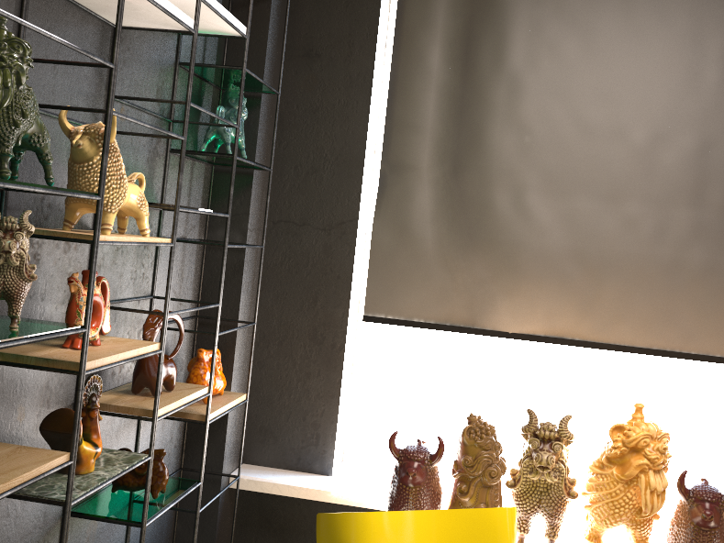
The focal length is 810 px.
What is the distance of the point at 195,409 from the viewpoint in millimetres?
3188

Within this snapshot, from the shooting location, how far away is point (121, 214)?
2458 millimetres

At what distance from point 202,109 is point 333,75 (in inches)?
50.2

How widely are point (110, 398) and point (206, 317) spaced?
92 cm

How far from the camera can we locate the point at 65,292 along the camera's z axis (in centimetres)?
249

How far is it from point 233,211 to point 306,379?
2.87 feet

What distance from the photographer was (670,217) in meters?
3.58

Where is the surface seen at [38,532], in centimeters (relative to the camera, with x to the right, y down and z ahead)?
(-97, 79, 251)

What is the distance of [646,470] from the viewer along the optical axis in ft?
9.64

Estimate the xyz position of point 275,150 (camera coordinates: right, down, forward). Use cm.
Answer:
(-41, -58, 387)

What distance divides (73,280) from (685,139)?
2663 millimetres

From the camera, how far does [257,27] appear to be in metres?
3.57

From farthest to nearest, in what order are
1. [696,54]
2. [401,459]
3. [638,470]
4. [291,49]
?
[291,49], [696,54], [401,459], [638,470]

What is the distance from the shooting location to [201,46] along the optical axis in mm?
3302

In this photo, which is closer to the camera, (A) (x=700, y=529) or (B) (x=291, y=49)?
(A) (x=700, y=529)

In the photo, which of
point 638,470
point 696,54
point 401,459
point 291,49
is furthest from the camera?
point 291,49

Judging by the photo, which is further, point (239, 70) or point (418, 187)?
point (418, 187)

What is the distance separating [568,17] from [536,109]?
44 centimetres

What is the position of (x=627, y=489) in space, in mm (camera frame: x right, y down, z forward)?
(969, 795, 2974)

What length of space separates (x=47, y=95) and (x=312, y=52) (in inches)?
70.1

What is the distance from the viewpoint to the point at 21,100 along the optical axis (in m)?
1.78

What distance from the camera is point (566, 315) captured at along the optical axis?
3.67 metres

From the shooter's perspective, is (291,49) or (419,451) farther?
(291,49)
